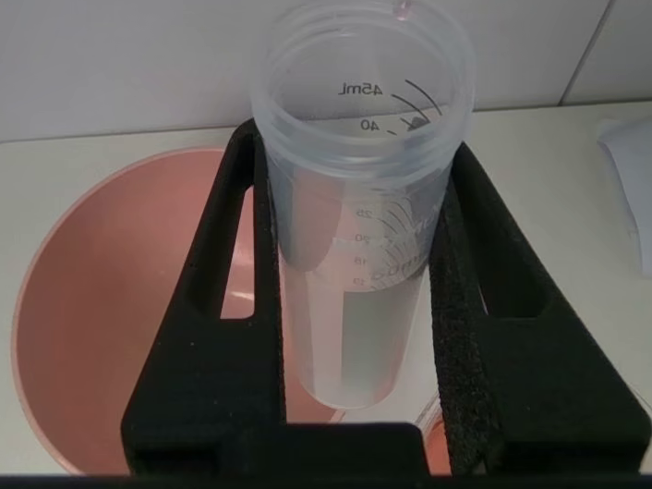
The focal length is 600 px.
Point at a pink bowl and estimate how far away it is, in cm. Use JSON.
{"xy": [105, 267], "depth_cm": 29.1}
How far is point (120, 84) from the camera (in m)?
0.342
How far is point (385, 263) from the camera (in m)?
0.109
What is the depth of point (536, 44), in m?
0.333
